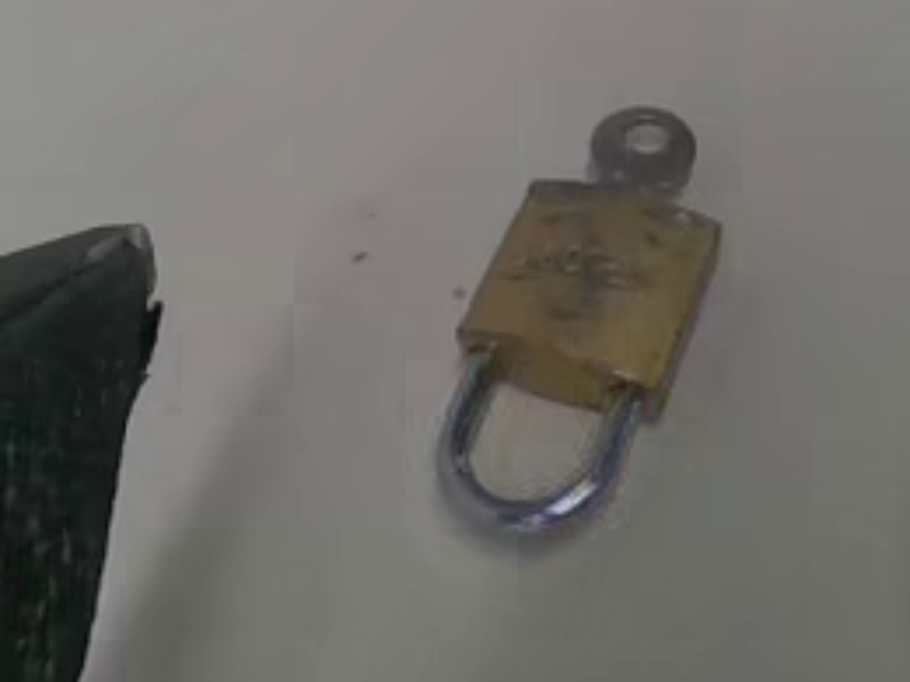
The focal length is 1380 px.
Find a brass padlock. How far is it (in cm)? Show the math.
Position in the image: (593, 292)
Edges: (489, 273), (677, 367)
Size in pixels = sqrt((677 - 489)^2 + (367 - 273)^2) = 210 px
Real size: about 2.3 cm
Distance = focal length * real size / size in pixels = 1380 * 2.3 / 210 = 15.1 cm
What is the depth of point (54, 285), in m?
0.09
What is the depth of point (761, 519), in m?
0.14
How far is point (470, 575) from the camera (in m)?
0.14
